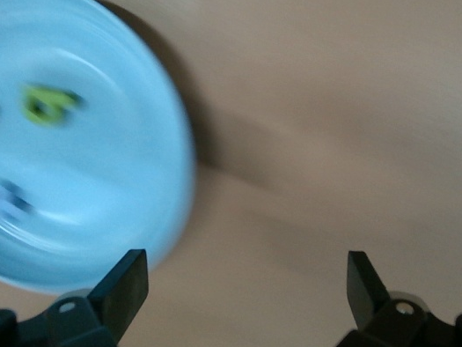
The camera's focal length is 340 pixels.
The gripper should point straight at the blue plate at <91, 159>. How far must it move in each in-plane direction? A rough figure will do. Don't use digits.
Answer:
Eleven centimetres left, then four centimetres up.
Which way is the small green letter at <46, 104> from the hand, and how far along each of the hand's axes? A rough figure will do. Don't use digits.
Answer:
Thirteen centimetres left, then eight centimetres up, then six centimetres forward.
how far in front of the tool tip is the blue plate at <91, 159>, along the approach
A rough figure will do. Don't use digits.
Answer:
Seven centimetres.
